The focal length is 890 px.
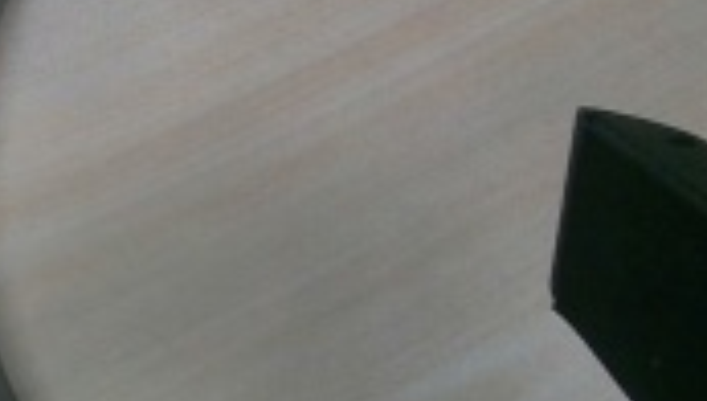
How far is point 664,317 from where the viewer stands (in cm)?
9.1

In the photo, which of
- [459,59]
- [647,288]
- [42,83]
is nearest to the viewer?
[647,288]

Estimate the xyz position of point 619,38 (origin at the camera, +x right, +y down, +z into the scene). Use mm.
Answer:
(52, -33, 193)

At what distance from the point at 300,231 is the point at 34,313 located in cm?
5.5

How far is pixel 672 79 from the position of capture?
19.7 cm

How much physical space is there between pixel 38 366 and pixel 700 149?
0.13 meters

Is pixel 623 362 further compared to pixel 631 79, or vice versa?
pixel 631 79

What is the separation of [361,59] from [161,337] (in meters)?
0.07

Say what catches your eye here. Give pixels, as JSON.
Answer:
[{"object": "ring", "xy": [455, 26]}]

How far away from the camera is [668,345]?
9.1 cm

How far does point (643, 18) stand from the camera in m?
0.19

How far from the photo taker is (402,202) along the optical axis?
0.19m

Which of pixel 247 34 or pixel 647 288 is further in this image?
pixel 247 34

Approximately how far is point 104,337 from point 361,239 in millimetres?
55

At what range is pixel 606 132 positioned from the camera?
9.8 cm

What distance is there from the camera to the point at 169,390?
7.02 inches

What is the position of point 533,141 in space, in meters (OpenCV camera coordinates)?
(0.035, -0.013, 0.191)

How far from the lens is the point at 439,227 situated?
188 mm
